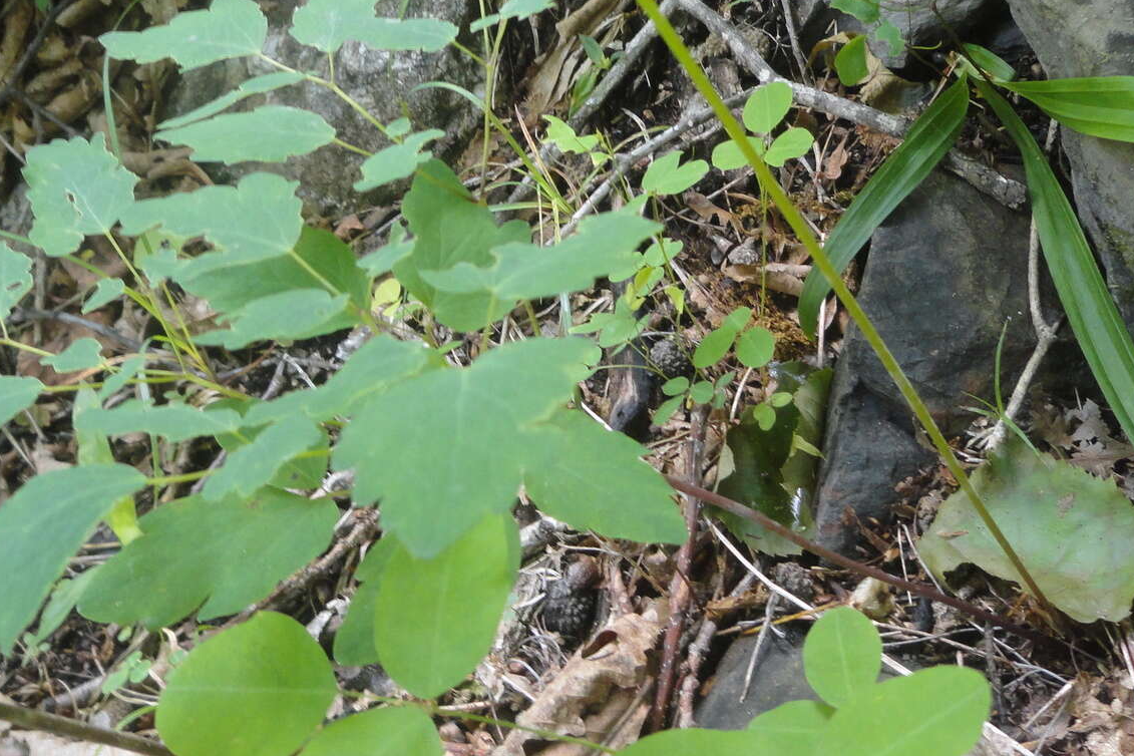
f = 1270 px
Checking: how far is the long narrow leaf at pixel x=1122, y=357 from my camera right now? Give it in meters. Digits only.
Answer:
0.374
